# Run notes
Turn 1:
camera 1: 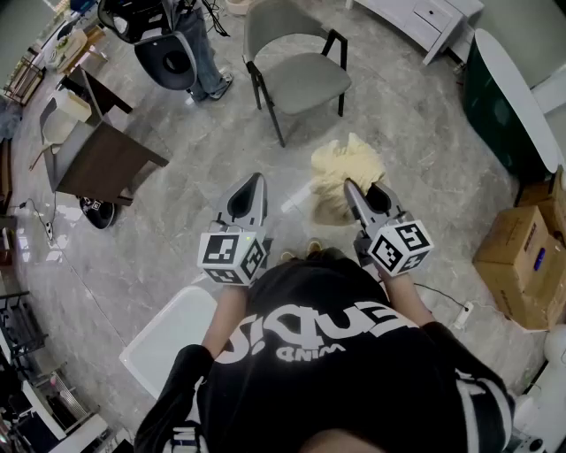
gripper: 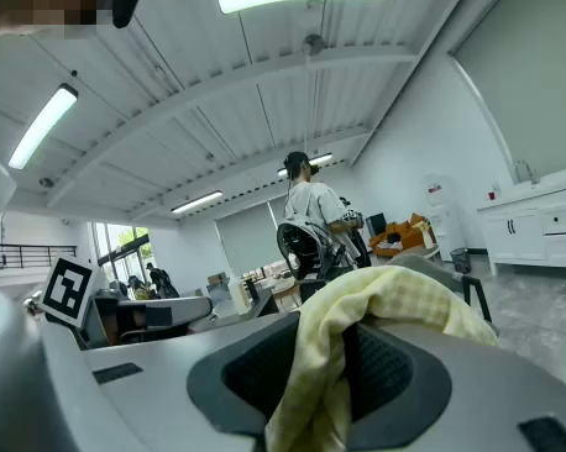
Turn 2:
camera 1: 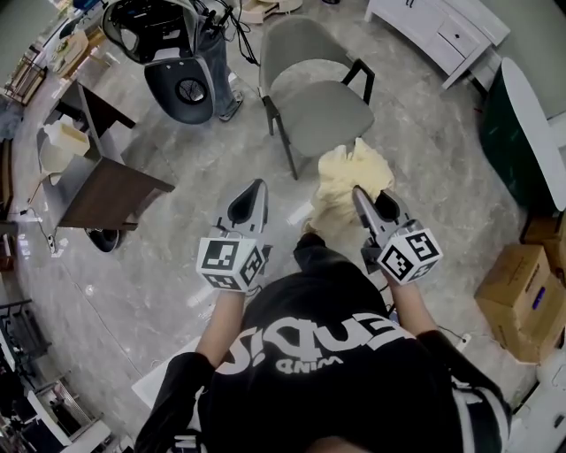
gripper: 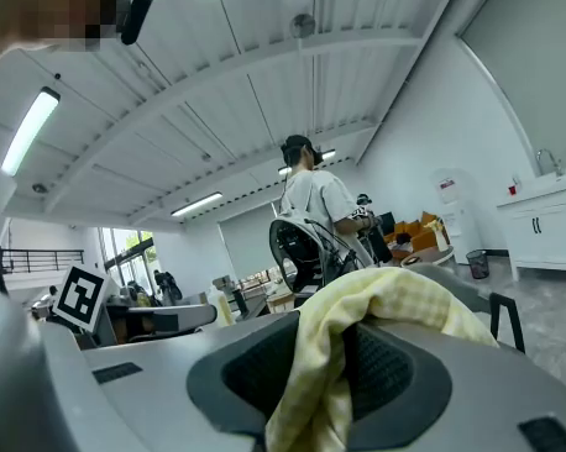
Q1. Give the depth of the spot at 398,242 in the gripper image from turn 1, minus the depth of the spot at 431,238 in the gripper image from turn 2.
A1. 0.70 meters

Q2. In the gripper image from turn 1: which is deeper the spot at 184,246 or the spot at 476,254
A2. the spot at 184,246

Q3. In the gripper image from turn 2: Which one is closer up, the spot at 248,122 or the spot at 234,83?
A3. the spot at 234,83

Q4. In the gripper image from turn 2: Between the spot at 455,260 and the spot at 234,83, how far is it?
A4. 3.58 meters

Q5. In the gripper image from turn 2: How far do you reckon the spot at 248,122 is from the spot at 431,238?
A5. 3.14 meters

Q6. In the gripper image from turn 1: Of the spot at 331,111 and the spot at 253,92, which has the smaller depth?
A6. the spot at 253,92

